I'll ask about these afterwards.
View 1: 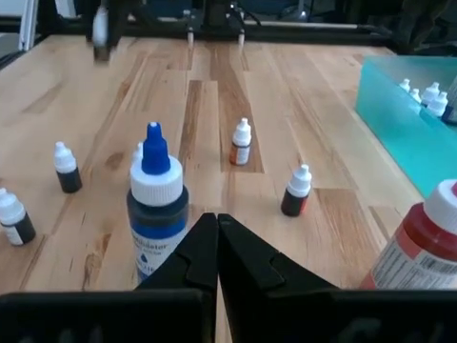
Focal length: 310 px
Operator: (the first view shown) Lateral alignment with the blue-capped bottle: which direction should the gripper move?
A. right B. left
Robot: B. left
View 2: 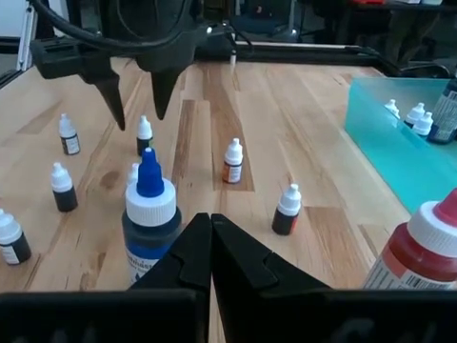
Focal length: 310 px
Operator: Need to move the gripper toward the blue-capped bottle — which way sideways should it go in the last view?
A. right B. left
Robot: B. left
